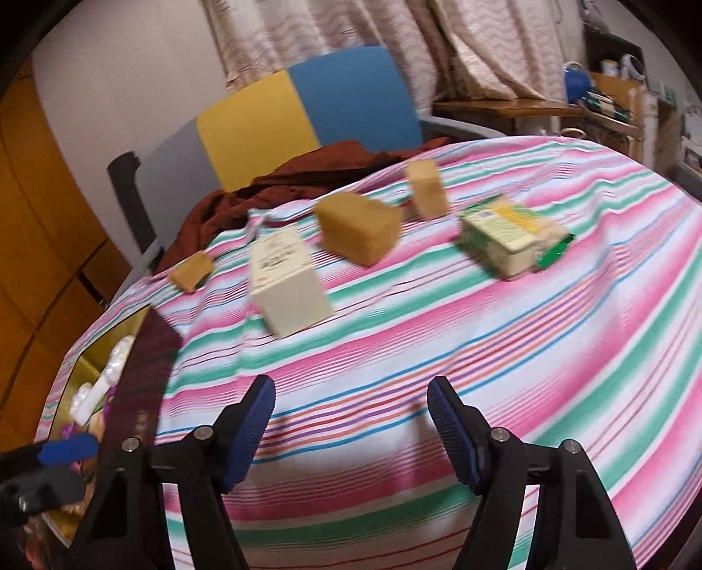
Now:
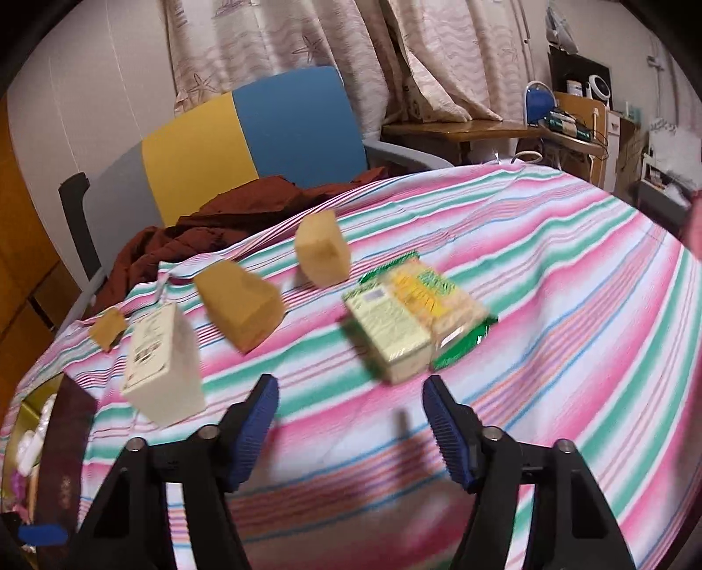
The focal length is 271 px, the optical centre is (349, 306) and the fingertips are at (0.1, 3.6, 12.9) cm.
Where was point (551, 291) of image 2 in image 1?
[608, 226]
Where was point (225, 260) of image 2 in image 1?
[343, 193]
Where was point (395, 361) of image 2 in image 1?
[518, 251]
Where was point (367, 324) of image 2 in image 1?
[489, 229]
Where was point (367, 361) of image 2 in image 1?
[485, 265]
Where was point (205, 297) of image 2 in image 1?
[328, 220]
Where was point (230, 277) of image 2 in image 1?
[354, 203]
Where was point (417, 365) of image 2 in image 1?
[524, 264]
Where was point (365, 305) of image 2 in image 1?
[482, 219]
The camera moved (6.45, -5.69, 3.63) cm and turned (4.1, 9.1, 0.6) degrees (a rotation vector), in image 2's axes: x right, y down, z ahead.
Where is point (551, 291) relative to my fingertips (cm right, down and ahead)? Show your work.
Same point in image 1: (608, 226)
Lens distortion: too large to triangulate
Estimated depth: about 17.6 cm
Right of the camera: about 16.5 cm
Down from the camera: about -1.2 cm
From the fingertips = (right, down, depth) - fingertips = (16.5, -1.2, 17.6) - (0.1, 3.6, 12.9) = (16.4, -4.8, 4.7) cm
Between the fingers? no
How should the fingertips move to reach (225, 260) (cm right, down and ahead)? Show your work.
Same point in image 1: (343, 193)
Lens distortion: too large to triangulate
Estimated depth: about 22.8 cm
Right of the camera: about -11.4 cm
Down from the camera: about -4.3 cm
From the fingertips = (right, down, depth) - fingertips = (-11.4, -4.3, 22.8) - (0.1, 3.6, 12.9) = (-11.5, -7.9, 9.9) cm
Between the fingers? no
